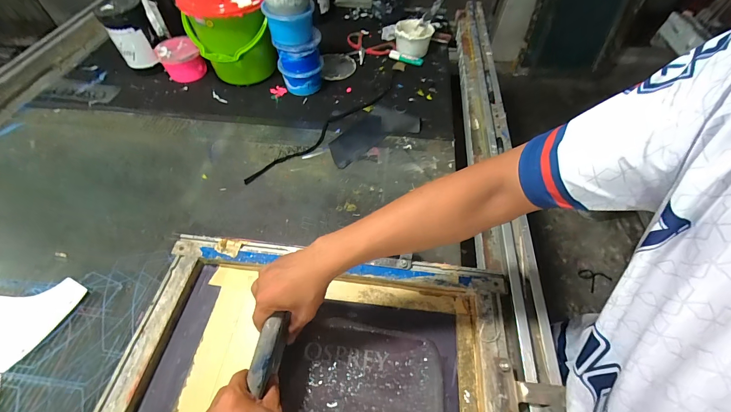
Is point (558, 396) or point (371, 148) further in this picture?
point (371, 148)

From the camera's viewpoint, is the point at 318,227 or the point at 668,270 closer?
the point at 668,270

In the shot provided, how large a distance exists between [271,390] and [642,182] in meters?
0.41

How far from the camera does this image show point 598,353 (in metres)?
0.30

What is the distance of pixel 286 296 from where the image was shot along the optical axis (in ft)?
1.21

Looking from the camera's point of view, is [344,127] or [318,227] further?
[344,127]

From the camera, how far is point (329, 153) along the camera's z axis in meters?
0.69

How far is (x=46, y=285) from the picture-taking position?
0.52 m

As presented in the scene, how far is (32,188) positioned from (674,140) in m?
0.97

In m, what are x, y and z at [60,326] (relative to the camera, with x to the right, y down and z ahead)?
(-0.477, 0.189, 0.483)

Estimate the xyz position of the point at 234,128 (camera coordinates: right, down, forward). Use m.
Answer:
(-0.312, -0.184, 0.739)

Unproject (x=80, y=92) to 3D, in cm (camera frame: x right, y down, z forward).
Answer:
(-74.6, -29.8, 80.9)

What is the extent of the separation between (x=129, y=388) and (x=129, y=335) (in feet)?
0.30

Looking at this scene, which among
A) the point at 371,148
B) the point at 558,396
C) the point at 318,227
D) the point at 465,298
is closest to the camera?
the point at 558,396

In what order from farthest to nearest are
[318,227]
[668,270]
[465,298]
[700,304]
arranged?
[318,227], [465,298], [668,270], [700,304]

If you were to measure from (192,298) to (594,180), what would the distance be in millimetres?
570

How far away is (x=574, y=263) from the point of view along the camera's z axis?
1444mm

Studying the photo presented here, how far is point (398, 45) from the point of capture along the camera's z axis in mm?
943

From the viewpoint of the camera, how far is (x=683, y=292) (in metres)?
0.20

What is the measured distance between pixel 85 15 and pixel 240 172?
2.829 ft

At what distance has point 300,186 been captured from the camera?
2.079 ft

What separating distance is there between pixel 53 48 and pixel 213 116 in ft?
2.02

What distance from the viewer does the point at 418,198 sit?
13.94 inches
